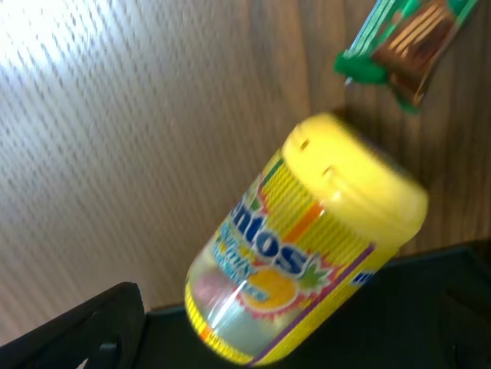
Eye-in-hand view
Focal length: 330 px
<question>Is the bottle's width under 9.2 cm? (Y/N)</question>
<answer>Y.</answer>
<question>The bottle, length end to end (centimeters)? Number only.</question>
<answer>9.4</answer>
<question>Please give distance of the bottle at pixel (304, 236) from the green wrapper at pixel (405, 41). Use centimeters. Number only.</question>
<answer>7.4</answer>
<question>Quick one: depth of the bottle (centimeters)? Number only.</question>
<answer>10.4</answer>
